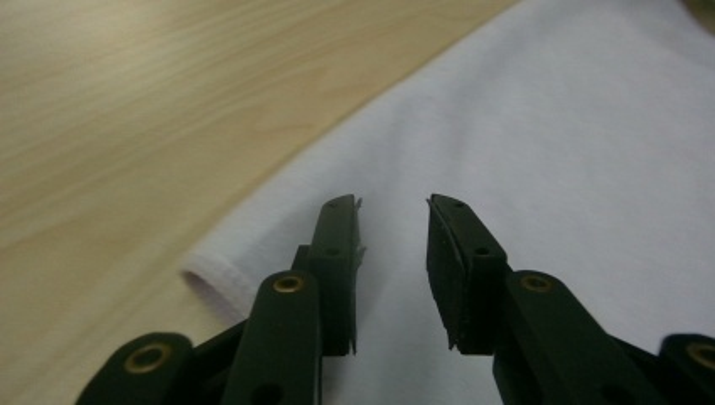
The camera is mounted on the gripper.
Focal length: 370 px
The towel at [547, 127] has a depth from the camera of 19 centimeters.
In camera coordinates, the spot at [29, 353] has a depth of 10 centimeters.
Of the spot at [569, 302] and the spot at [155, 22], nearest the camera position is the spot at [569, 302].
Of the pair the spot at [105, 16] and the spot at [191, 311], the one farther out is the spot at [105, 16].
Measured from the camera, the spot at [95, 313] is 11 centimeters away.
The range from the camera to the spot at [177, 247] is 12 centimeters.
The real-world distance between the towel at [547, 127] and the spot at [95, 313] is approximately 21 centimeters.
